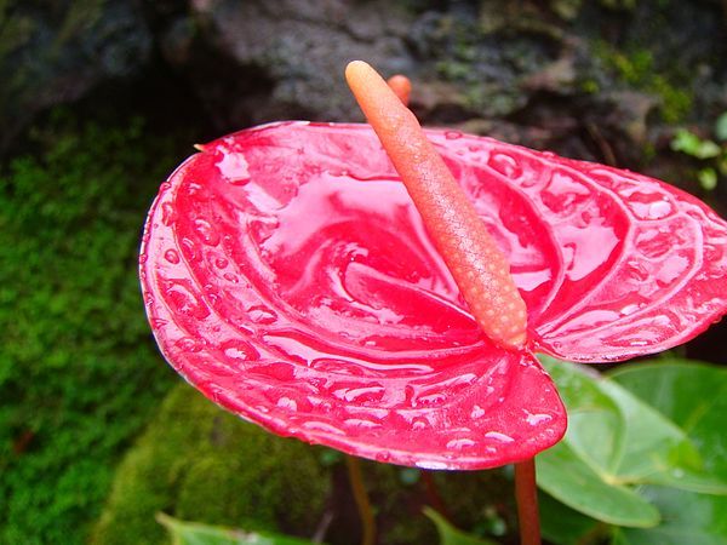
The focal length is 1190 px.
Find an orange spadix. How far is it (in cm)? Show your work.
Location: (444, 211)
Opposite edges: (356, 61), (521, 346)
Apparent size = sqrt((521 - 356)^2 + (346 - 61)^2) = 329 px
True size: about 6.4 cm
Depth = focal length * true size / apparent size = 1190 * 6.4 / 329 = 23.1 cm
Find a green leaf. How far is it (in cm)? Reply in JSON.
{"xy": [616, 451], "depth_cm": 30.4}
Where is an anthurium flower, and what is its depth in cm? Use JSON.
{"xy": [383, 300], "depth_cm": 23.8}
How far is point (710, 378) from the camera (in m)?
0.33
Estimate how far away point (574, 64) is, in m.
0.36
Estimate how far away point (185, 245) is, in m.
0.22
